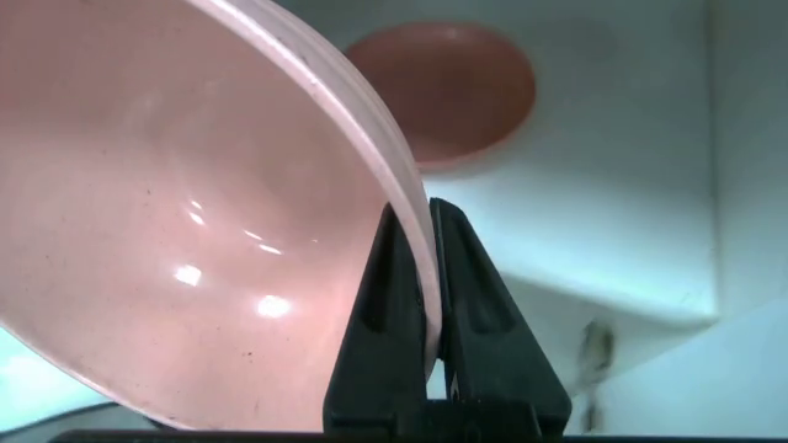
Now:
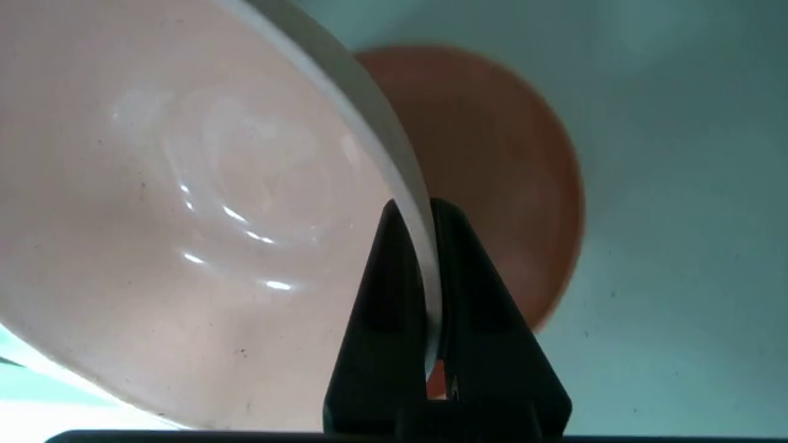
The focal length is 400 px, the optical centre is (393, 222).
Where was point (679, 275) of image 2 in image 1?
[607, 149]
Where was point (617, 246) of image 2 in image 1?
[576, 136]
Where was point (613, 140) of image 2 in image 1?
[579, 87]
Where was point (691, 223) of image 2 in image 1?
[618, 127]
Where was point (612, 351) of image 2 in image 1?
[568, 180]
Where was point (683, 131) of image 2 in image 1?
[620, 84]
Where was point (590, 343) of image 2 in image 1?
[557, 177]
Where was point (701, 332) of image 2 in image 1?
[615, 173]
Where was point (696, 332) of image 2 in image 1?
[613, 173]
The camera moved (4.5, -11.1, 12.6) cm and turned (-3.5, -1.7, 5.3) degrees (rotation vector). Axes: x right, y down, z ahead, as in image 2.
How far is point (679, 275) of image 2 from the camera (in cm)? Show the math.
Same point in image 1: (607, 149)
Lens distortion: small
Corrected for the turn = (607, 149) rotated by (3.5, 1.7, -5.3) degrees = (617, 101)
Disparity in y = 101 - 275 = -174 px
Pixels from centre = 101 - 222 = -121 px
Depth = (focal length · move down - pixels from centre · move ahead) / disparity = (400 · (-11.1) - (-121) · 12.6) / (-174) = (-4440 - (-1524.6)) / (-174) = -2915.4 / (-174) = 16.8 cm
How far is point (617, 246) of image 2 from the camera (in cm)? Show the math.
Same point in image 1: (576, 136)
Lens distortion: small
Corrected for the turn = (576, 136) rotated by (3.5, 1.7, -5.3) degrees = (584, 91)
Disparity in y = 91 - 246 = -155 px
Pixels from centre = 91 - 222 = -131 px
Depth = (focal length · move down - pixels from centre · move ahead) / disparity = (400 · (-11.1) - (-131) · 12.6) / (-155) = (-4440 - (-1650.6)) / (-155) = -2789.4 / (-155) = 18.0 cm
